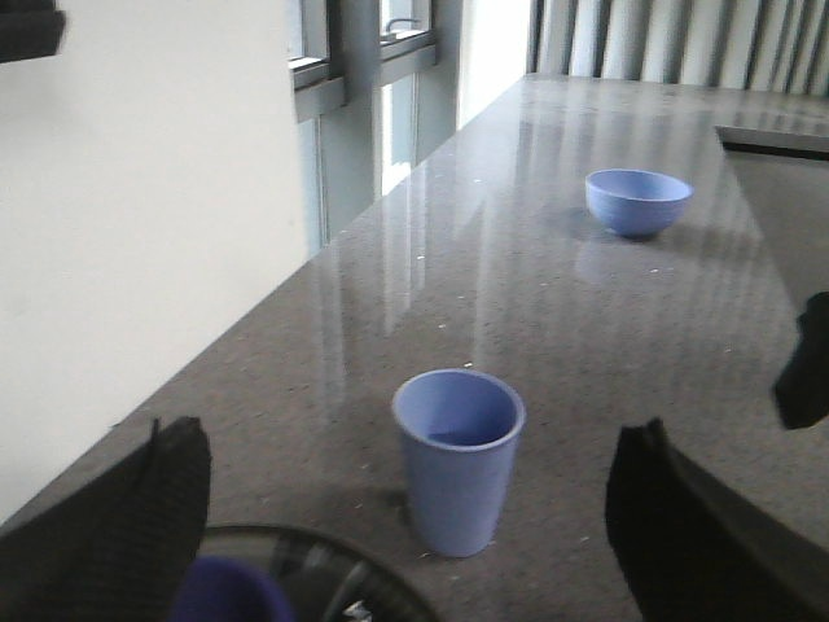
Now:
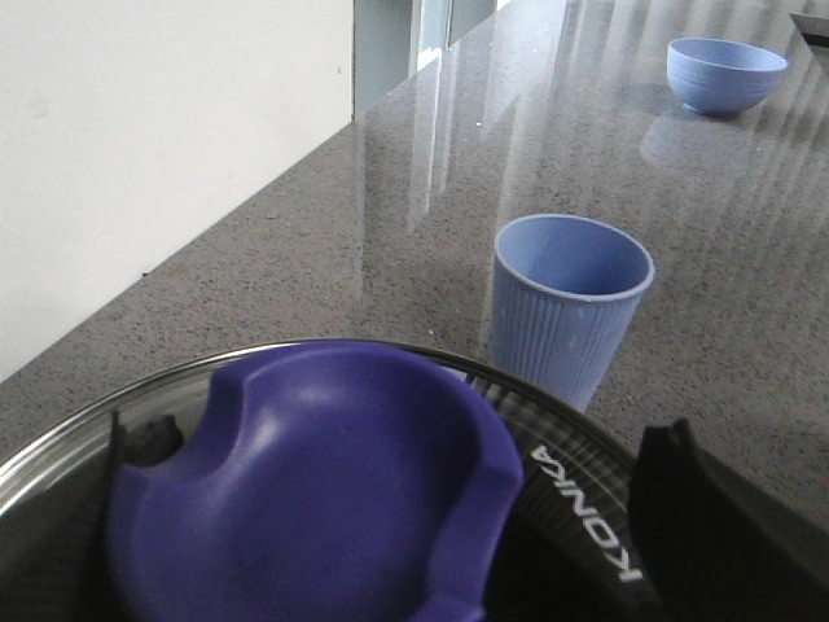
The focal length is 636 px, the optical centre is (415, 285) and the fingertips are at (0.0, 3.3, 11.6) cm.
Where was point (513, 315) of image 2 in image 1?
[413, 459]
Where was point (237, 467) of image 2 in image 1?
out of view
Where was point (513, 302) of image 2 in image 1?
[411, 449]
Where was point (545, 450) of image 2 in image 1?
[362, 604]
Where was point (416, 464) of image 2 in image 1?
out of view
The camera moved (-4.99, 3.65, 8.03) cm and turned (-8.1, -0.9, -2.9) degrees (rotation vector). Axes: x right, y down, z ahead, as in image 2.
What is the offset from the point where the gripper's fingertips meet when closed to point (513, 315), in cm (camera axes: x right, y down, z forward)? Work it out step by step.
In image 1: (413, 459)
Lens distortion: small
Without the rotation = (413, 459) rotated by (8.1, 0.9, 2.9) degrees = (417, 365)
Parallax in x = 417 − 513 = -96 px
Pixels from centre = 417 − 415 = 2 px
Depth = (focal length × move right − pixels from centre × move ahead) ÷ parallax = (636 × (-4.99) − 2 × 8.03) ÷ (-96) = (-3173.64 − 16.06) ÷ (-96) = -3189.7 ÷ (-96) = 33.2 cm
Right of the camera = (x − centre x) × depth ÷ focal length = (513 − 415) × 33.2 ÷ 636 = 5.1 cm
Down from the camera = (y − centre y) × depth ÷ focal length = (315 − 285) × 33.2 ÷ 636 = 1.6 cm
Offset = (right, down, depth) − fingertips = (5.1, 1.6, 33.2) − (0.0, 3.3, 11.6) = (5.1, -1.7, 21.6) cm
Is that point where the fingertips would close? no
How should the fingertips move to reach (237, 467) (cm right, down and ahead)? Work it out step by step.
In image 1: out of view, so can't triangulate
Estimated depth ≈ 10.1 cm
Right of the camera = (x − centre x) × depth ÷ focal length = (237 − 415) × 10.1 ÷ 636 = -2.8 cm
Down from the camera = (y − centre y) × depth ÷ focal length = (467 − 285) × 10.1 ÷ 636 = 2.9 cm
Offset = (right, down, depth) − fingertips = (-2.8, 2.9, 10.1) − (0.0, 3.3, 11.6) = (-2.8, -0.4, -1.5) cm
Is that point where the fingertips would close? maybe
